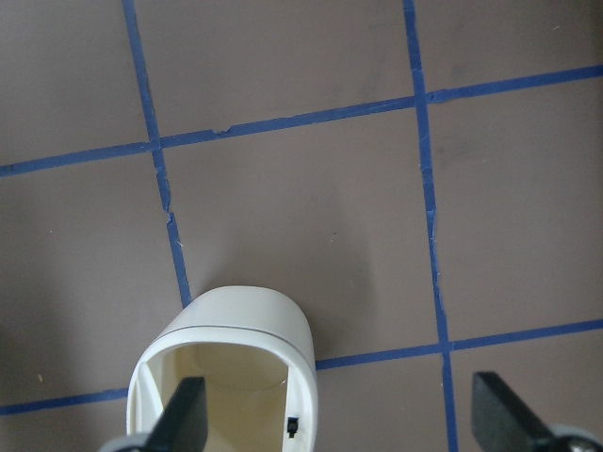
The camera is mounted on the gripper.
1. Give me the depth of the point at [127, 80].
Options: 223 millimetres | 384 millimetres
384 millimetres
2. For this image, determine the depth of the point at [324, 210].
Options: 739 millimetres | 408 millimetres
408 millimetres
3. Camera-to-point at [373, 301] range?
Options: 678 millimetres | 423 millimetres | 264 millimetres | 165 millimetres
423 millimetres
